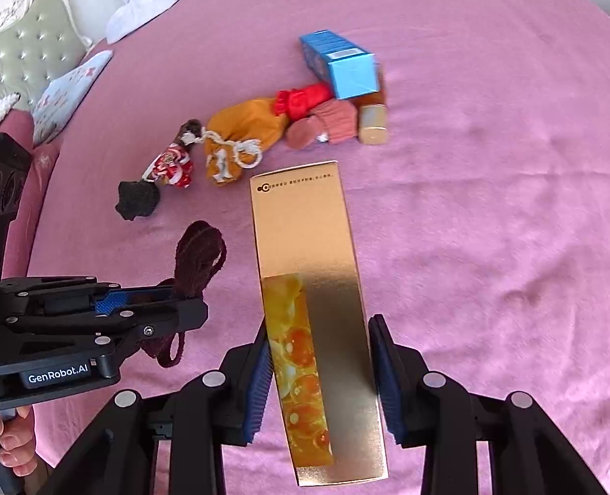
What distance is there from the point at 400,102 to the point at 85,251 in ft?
1.825

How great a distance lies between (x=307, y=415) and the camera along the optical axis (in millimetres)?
93

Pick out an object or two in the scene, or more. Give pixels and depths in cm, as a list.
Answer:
- maroon cloth (199, 253): 16.2 cm
- gold carton (317, 311): 10.0 cm

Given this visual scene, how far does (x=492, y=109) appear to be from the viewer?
0.272 m

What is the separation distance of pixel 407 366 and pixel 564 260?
0.232m

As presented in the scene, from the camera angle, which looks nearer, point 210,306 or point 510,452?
point 510,452

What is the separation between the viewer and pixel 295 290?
0.337 ft

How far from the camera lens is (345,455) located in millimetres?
88

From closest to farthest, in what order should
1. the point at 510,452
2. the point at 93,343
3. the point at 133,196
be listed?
the point at 510,452 → the point at 93,343 → the point at 133,196

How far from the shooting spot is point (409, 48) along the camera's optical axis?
346mm

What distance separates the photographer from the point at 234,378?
0.266 feet

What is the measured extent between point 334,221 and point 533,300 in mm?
213

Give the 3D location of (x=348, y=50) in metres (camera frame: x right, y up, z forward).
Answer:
(0.044, 0.211, 0.269)

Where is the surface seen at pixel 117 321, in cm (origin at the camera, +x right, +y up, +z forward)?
(-8.5, -3.3, 11.4)

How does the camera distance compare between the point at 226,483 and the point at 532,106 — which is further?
the point at 532,106

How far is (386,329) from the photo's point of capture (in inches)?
3.92

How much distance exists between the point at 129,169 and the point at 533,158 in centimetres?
60.0

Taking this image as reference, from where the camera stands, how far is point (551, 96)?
249mm
